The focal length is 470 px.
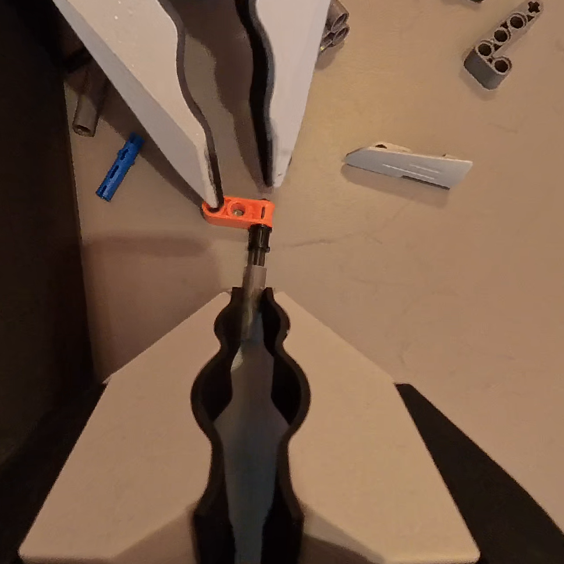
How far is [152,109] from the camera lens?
0.127 m

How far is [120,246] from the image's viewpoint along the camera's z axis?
0.513 feet

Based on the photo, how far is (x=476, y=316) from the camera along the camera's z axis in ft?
0.535

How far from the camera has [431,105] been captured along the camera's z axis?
0.181 meters

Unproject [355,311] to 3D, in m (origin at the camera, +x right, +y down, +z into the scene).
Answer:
(0.024, 0.012, 0.159)

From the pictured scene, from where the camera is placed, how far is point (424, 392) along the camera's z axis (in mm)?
155

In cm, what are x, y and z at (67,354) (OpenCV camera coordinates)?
(-6.4, 2.3, 13.2)

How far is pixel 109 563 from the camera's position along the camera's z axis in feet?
0.187

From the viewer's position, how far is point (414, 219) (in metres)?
0.170

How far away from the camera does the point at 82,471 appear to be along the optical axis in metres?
0.070

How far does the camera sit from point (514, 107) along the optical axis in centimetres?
18.4
